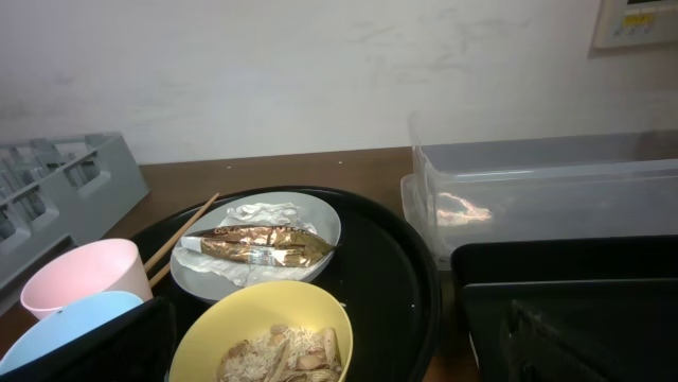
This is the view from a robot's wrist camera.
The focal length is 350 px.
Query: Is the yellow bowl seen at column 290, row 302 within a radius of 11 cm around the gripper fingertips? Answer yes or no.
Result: No
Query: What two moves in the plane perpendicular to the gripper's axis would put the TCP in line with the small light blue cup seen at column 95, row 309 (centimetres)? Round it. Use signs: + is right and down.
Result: [-16, +9]
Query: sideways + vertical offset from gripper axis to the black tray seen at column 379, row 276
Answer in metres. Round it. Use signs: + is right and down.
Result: [+0.04, +0.15]
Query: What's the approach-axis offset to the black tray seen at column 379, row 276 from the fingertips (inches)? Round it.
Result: 8
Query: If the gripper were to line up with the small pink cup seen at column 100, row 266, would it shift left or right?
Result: left
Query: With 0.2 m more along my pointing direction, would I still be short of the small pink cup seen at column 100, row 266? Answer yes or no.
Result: No
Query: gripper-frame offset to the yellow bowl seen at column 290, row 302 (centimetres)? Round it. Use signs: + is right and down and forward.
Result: [-4, +13, +14]
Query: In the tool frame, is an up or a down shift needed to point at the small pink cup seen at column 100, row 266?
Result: down
